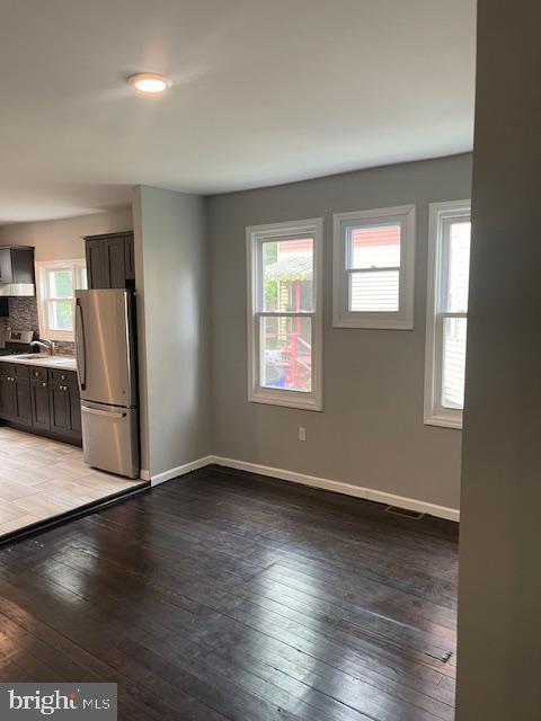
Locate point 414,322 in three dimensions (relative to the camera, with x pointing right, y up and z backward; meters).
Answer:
(1.07, 0.28, -3.83)

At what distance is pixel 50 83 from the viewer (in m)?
2.25

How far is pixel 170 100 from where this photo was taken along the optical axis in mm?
2467

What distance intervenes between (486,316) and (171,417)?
12.6 ft

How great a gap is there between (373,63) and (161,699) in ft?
9.06

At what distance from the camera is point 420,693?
84.9 inches

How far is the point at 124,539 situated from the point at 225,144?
2718 mm

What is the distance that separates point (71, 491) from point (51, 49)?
3.40 m

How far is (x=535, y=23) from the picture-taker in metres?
1.08

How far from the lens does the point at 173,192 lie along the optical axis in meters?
4.58

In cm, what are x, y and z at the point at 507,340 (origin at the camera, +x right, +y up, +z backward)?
(55, 5, -119)

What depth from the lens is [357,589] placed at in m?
2.93

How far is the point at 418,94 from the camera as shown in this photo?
96.0 inches

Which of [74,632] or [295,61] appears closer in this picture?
[295,61]

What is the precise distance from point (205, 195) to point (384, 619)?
12.5ft

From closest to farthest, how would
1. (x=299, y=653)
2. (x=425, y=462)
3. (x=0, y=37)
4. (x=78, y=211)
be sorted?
1. (x=0, y=37)
2. (x=299, y=653)
3. (x=425, y=462)
4. (x=78, y=211)

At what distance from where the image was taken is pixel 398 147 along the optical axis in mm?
3312

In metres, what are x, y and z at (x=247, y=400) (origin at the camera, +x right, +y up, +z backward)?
(-0.22, -0.38, -4.88)

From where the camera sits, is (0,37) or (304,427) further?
(304,427)

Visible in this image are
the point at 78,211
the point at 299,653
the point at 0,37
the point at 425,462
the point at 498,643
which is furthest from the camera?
the point at 78,211

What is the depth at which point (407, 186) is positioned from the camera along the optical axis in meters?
3.77

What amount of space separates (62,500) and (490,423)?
12.3ft
